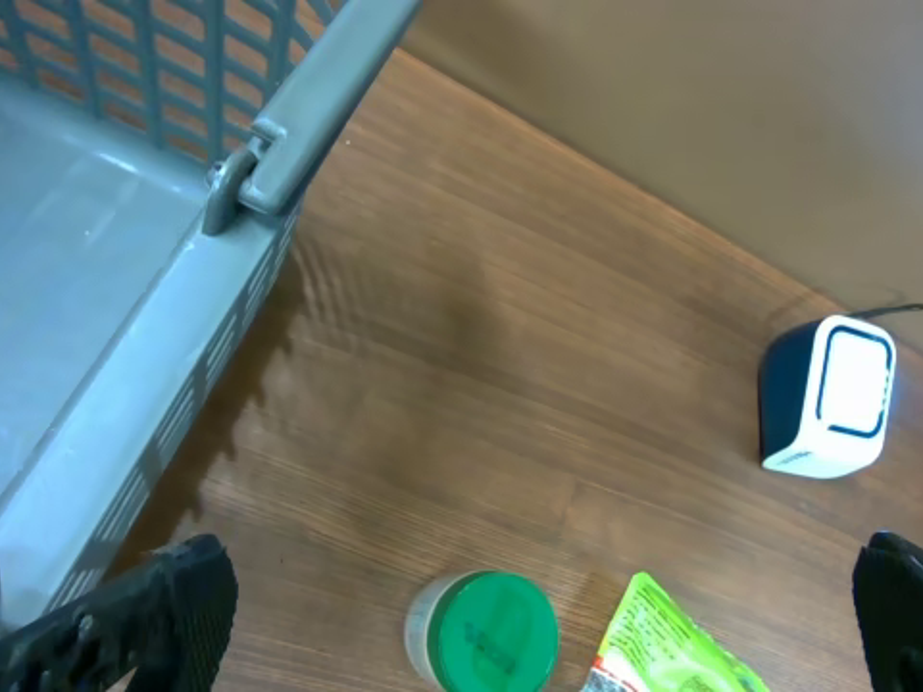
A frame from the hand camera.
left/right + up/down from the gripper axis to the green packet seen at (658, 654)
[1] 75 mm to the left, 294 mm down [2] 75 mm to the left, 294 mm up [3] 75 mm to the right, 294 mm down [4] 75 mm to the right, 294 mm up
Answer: 3
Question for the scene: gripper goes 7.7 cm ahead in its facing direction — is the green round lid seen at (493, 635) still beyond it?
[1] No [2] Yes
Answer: 2
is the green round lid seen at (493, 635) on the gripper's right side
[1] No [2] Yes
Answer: 1
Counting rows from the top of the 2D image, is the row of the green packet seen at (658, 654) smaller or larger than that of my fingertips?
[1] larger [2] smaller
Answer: 1
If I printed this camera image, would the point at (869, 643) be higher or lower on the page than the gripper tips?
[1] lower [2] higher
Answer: 1
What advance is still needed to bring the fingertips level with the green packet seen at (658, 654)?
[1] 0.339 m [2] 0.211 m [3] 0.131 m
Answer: 2
